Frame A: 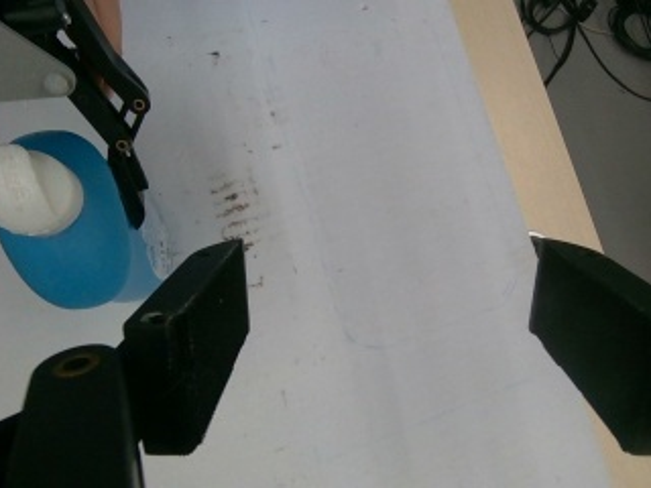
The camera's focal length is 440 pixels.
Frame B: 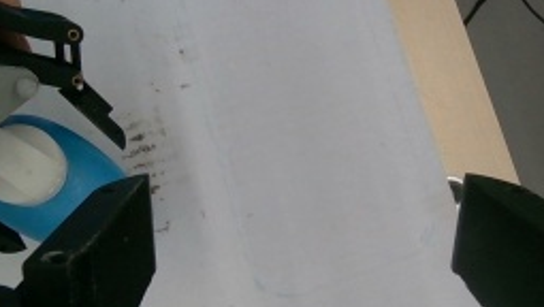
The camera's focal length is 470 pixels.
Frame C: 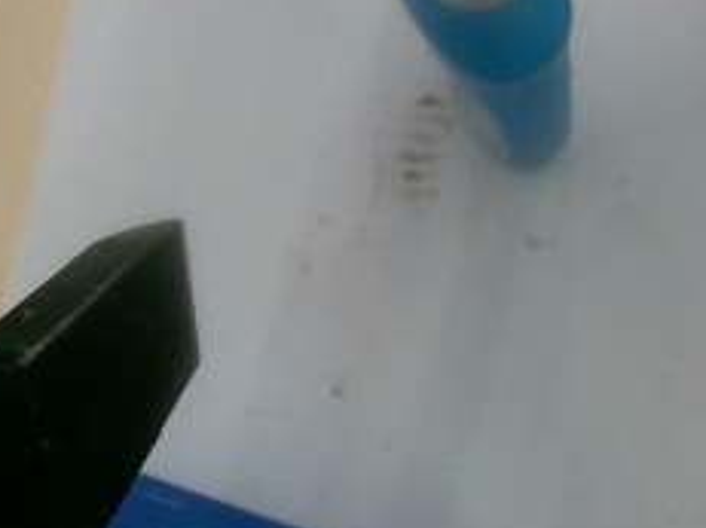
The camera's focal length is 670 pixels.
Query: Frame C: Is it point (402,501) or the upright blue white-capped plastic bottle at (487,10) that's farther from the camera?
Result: It would be point (402,501).
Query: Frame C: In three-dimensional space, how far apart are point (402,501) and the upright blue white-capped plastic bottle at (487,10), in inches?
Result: roughly 11.3 inches
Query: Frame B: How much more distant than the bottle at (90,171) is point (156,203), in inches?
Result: Depth difference is 6.6 inches.
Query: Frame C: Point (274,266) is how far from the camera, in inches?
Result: I'd say 16.3 inches.
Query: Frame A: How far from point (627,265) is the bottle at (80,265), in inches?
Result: Around 54.4 inches, point to point.
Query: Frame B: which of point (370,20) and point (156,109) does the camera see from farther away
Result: Point (370,20), by depth.
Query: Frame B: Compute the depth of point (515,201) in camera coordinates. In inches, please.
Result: Roughly 3.5 inches.
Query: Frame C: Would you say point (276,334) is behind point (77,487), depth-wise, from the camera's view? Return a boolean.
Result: true
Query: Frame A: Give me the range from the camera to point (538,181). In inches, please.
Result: Roughly 17.9 inches from the viewpoint.
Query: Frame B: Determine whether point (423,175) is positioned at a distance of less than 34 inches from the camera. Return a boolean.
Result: true
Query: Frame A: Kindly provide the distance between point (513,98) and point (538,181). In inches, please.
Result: ~3.7 inches
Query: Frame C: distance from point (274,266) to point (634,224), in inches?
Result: The distance is about 8.4 inches.
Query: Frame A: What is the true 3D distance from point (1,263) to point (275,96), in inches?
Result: That's roughly 10.3 inches.
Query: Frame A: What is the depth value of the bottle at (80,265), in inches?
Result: Somewhere near 7.9 inches.
